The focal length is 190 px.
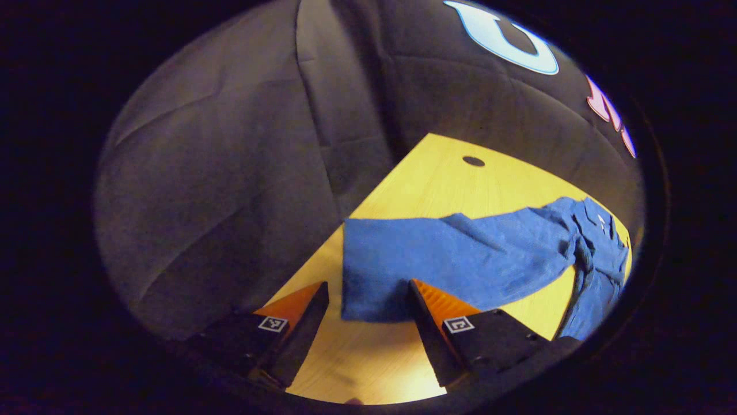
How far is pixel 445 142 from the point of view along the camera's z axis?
0.437 metres

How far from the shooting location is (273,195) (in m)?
0.514

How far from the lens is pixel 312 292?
4.65 inches

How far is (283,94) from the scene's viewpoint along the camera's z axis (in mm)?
363

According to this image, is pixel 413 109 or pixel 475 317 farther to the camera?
pixel 413 109

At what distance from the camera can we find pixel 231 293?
0.504m

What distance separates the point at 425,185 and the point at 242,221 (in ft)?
1.671

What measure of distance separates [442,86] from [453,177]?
0.304 metres

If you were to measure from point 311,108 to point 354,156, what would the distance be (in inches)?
9.92

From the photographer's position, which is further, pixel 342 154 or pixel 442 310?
pixel 342 154

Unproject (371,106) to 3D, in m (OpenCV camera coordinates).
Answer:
(0.010, -0.370, 0.482)

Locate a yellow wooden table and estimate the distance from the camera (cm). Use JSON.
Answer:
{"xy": [437, 178], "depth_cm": 29.3}

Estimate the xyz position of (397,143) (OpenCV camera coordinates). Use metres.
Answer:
(0.101, -0.265, 0.586)

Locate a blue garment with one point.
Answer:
[460,254]

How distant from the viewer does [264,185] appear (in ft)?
1.557

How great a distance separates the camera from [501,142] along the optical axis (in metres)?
0.378

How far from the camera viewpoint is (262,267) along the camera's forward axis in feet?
1.917

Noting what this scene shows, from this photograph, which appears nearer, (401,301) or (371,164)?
(401,301)

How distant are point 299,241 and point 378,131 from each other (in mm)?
542
